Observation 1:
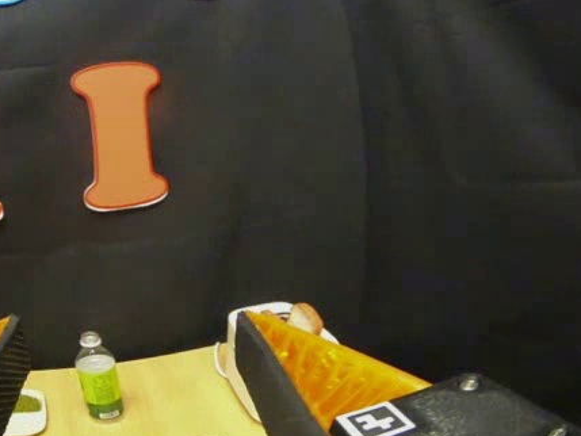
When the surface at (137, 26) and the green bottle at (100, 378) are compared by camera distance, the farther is the surface at (137, 26).
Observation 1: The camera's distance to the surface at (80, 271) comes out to 75.0 centimeters.
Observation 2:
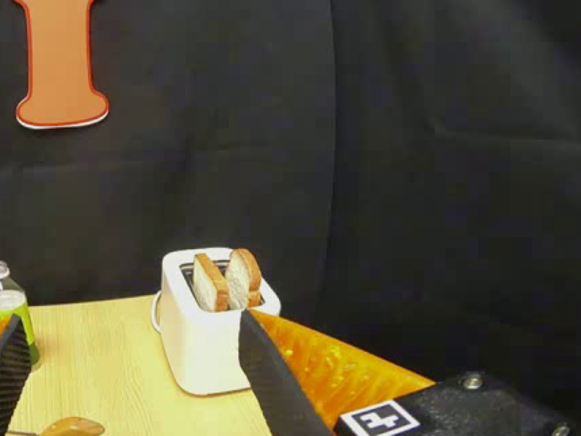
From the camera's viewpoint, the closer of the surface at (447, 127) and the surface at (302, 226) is the surface at (447, 127).
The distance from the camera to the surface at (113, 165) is 69.6 centimeters.
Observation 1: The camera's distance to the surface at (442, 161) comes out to 86.0 centimeters.
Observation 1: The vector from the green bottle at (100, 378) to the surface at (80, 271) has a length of 27.5 centimeters.
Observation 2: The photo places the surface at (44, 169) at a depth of 63.7 centimeters.
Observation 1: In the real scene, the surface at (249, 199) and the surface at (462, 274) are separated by 49.3 centimeters, point to point.
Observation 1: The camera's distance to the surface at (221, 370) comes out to 79.5 centimeters.
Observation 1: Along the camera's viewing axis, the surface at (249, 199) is 88.4 centimeters out.
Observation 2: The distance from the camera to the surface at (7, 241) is 65.1 centimeters.
